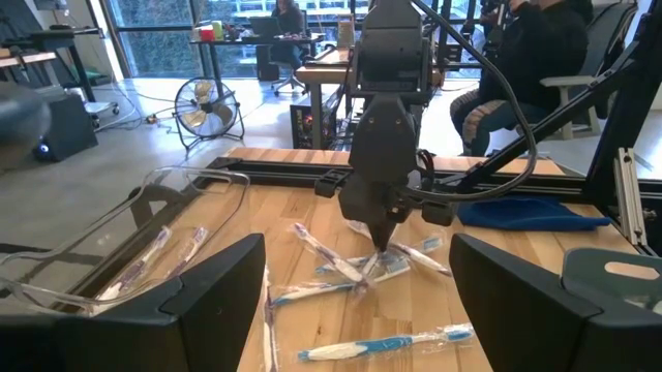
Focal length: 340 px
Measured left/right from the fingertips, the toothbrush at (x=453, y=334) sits 0.118 m to the right.
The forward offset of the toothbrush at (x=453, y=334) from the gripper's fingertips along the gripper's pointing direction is 0.186 m.
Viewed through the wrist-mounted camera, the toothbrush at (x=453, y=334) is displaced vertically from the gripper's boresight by 0.213 m down.
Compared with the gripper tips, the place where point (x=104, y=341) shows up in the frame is lower.
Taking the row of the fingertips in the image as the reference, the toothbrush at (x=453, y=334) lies below it.
